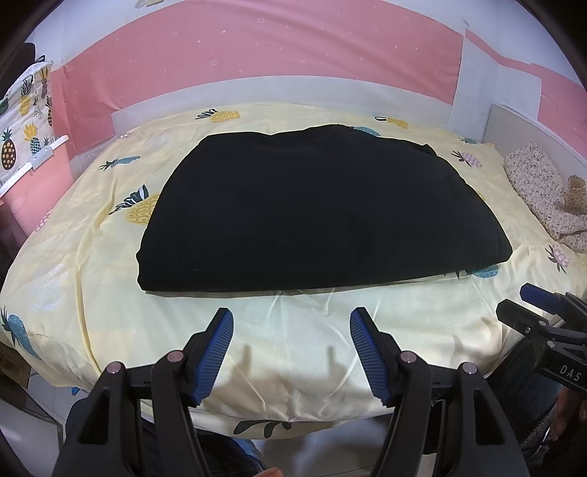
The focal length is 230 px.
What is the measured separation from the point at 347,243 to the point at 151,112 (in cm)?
100.5

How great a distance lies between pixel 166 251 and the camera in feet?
0.64

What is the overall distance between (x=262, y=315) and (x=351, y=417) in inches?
4.84

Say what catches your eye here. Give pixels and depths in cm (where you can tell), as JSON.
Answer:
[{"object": "speckled pillow", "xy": [543, 191]}, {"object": "large black garment", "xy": [316, 209]}, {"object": "pale yellow pineapple-print sheet", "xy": [301, 352], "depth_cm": 17.3}]

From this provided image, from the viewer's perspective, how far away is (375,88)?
0.71 metres

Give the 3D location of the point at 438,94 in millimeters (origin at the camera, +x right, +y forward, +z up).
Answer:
(700, 690, 737)

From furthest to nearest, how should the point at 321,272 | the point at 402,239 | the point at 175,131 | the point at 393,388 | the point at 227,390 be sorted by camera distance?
the point at 175,131
the point at 402,239
the point at 321,272
the point at 227,390
the point at 393,388

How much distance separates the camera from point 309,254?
0.710ft

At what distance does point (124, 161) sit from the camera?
48.3 cm

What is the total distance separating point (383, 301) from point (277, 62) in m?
0.90

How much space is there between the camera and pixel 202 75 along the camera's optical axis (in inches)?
25.18

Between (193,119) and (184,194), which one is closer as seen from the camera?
(184,194)

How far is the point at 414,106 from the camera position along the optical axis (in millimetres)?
754

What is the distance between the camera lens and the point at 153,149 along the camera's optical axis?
53.3 cm

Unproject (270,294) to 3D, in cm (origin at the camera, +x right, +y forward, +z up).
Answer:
(-1.8, 20.8, -4.0)

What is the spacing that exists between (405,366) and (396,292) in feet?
0.51

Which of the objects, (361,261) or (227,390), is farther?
(361,261)

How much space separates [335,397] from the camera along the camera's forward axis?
5.96 inches
